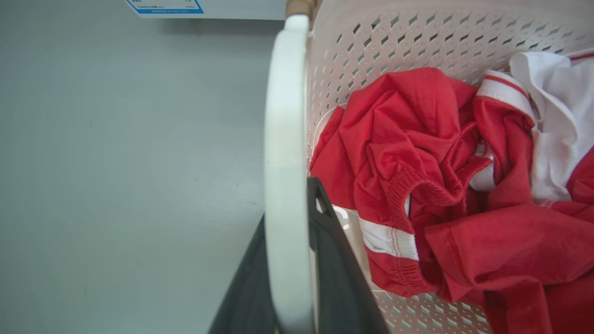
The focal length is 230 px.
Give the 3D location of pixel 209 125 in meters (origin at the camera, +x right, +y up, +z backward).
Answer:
(-0.087, 0.053, -0.227)

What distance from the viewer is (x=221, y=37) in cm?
23.6

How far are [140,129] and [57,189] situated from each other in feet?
0.35

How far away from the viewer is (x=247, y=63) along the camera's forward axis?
0.23 meters

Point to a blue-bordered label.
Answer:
(164, 7)

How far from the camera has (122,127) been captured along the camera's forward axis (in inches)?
8.93

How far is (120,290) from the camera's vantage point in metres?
0.21

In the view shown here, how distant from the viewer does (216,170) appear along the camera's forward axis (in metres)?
0.22

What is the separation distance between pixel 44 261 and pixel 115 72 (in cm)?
21.1

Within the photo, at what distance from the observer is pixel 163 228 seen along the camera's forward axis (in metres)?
0.22

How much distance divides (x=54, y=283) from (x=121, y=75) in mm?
222

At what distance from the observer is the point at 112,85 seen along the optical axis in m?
0.23

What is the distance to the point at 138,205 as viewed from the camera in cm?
22.1

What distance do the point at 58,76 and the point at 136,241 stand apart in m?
0.20

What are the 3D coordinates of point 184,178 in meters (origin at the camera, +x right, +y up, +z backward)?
(-0.110, -0.001, -0.223)
